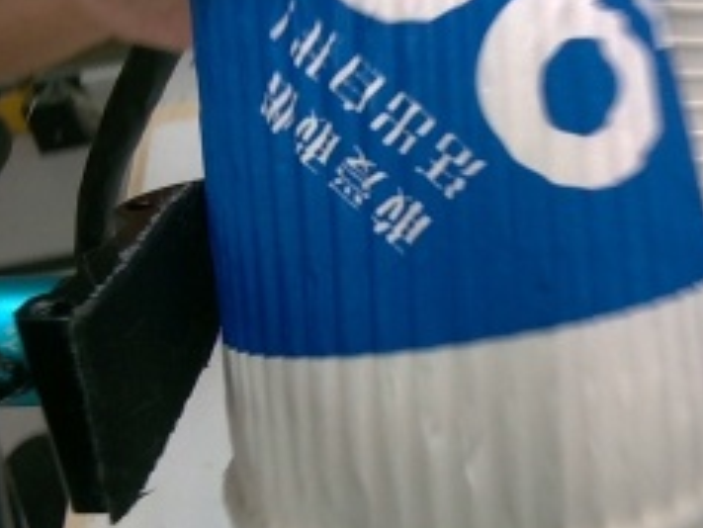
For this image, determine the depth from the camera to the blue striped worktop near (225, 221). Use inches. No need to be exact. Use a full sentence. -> This photo doesn't show any blue striped worktop.
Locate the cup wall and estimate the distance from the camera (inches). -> (455, 194), 3 inches
